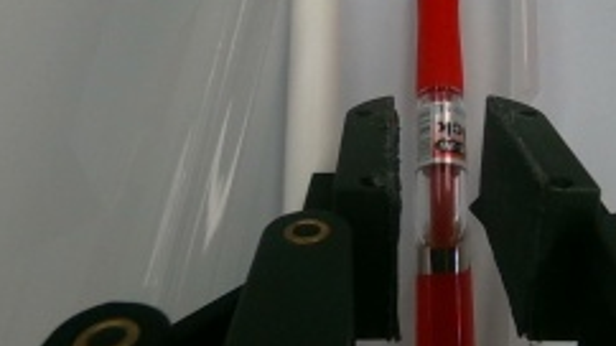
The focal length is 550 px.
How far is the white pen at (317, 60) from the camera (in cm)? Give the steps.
Actual span ≈ 1.2 cm
Opposite edges: (288, 59), (336, 61)
Span in pixels = √((336 - 288)² + (61 - 59)²) = 48 px
Distance from the camera = focal length × actual span / span in pixels = 550 × 1.2 / 48 = 13.8 cm
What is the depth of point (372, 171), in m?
0.079
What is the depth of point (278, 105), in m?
0.145
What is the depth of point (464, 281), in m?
0.113
